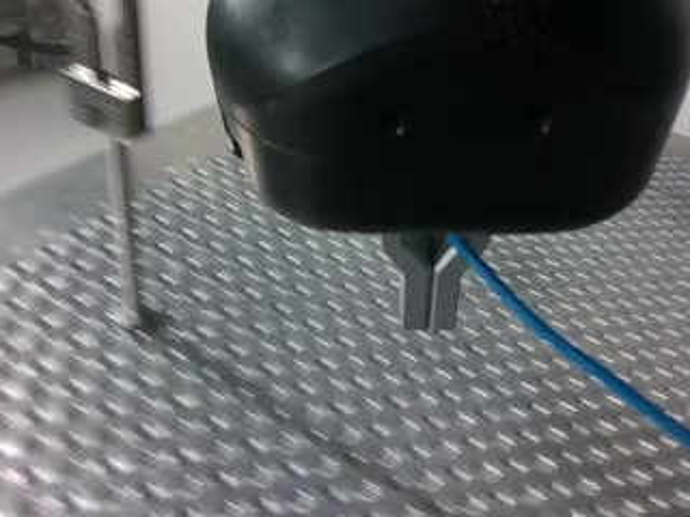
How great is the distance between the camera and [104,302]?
13.48 inches

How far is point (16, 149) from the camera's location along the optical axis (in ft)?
5.62

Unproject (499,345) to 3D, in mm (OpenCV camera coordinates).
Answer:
(85, 48, 358)

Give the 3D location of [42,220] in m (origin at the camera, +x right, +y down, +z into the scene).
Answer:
(-0.173, -0.021, 0.387)

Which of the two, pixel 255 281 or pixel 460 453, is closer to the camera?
pixel 460 453

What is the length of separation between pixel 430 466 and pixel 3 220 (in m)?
0.27

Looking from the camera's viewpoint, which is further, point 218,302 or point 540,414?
point 218,302

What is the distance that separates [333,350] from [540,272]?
0.16 metres

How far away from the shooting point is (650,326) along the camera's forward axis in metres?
0.39

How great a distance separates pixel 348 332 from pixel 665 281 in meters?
0.23

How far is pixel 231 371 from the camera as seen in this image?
12.46 inches

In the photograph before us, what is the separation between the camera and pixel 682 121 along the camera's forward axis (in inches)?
40.77

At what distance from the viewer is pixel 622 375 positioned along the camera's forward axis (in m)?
0.35

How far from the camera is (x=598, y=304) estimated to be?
40.0 centimetres

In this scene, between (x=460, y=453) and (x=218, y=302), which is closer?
(x=460, y=453)

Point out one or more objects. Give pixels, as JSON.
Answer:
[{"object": "blue cable", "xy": [604, 378]}]

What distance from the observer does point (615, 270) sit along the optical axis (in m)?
0.43

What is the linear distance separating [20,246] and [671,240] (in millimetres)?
430
